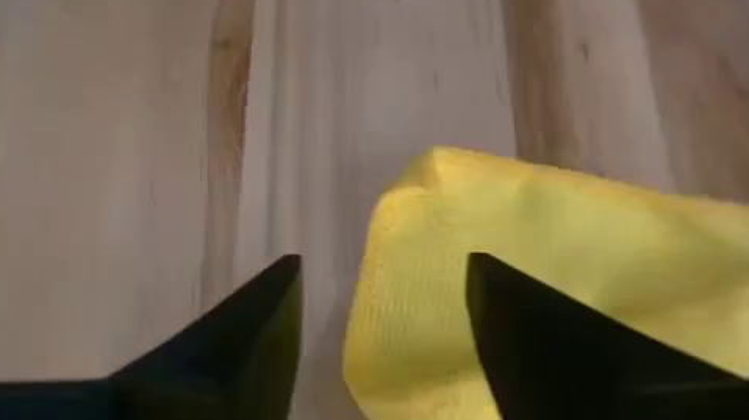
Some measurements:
<question>Distance, please: fingertips to the yellow cloth seen at (705,270).
1) 0.15 metres 2) 0.09 metres</question>
<answer>2)</answer>
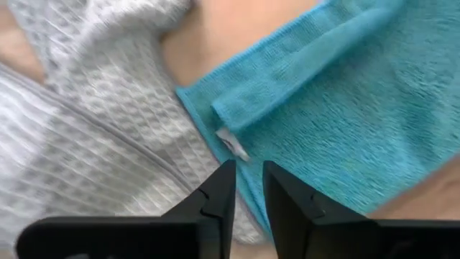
<question>Distance, please: fingertips to the teal towel seen at (334,100).
1) 0.06 metres 2) 0.03 metres 3) 0.11 metres</question>
<answer>3)</answer>
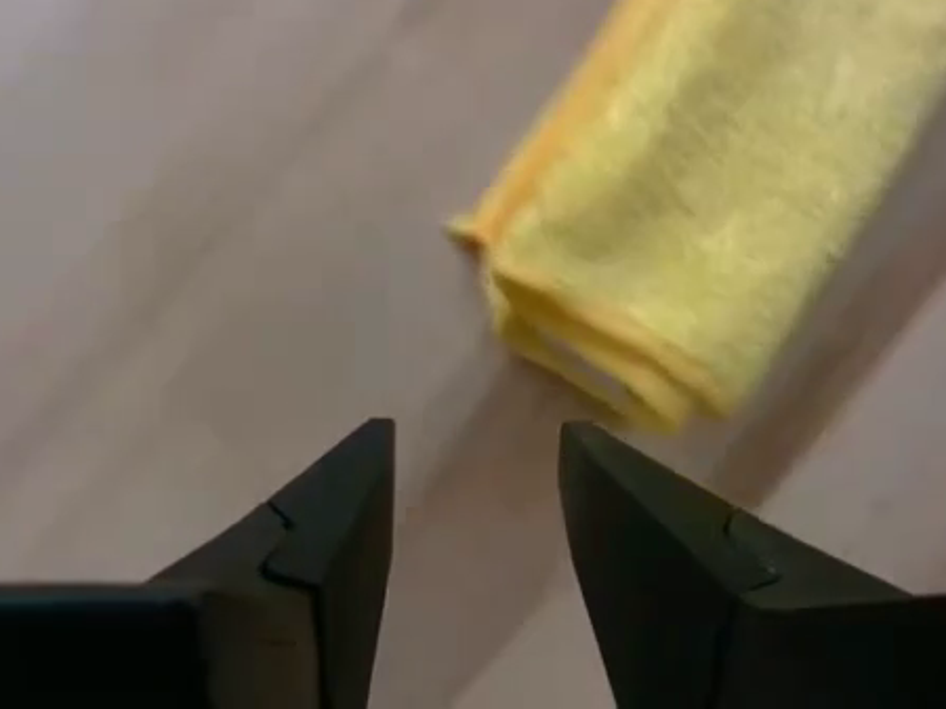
<question>Distance, please: fingertips to the bright yellow microfiber towel seen at (682,196).
1) 0.07 metres 2) 0.02 metres 3) 0.04 metres</question>
<answer>1)</answer>
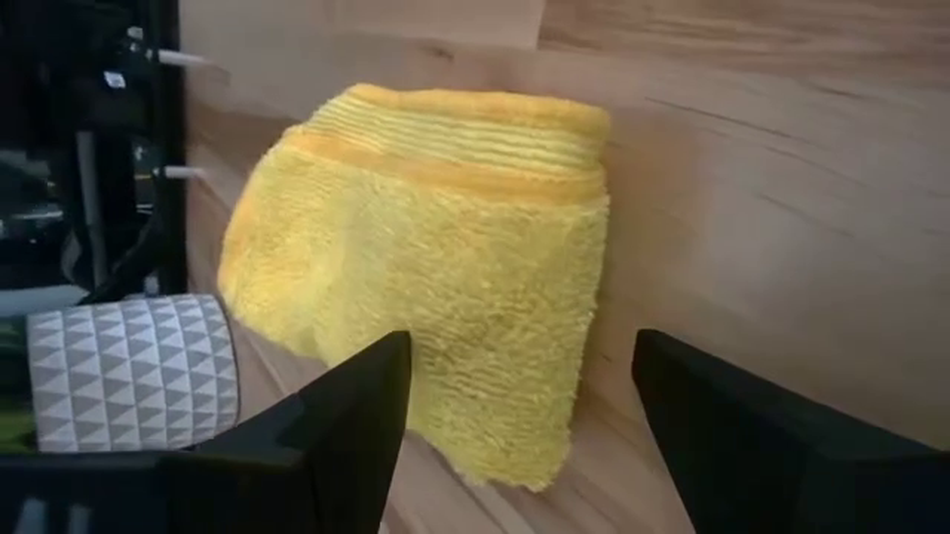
<question>Distance, please: fingertips to the yellow cloth seen at (417,227).
1) 0.04 metres 2) 0.03 metres</question>
<answer>1)</answer>
